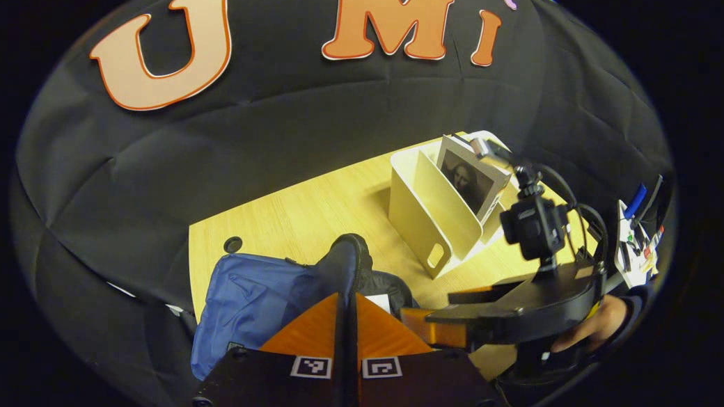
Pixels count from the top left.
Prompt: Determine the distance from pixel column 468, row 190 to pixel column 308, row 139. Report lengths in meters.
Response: Approximately 0.41 meters

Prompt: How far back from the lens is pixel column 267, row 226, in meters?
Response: Approximately 0.56 meters

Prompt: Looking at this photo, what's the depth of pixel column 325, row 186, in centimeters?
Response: Approximately 67 centimeters

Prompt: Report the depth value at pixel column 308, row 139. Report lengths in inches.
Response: Approximately 22 inches

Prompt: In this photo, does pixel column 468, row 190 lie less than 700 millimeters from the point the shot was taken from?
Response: Yes

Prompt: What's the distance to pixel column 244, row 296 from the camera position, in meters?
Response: Approximately 0.32 meters

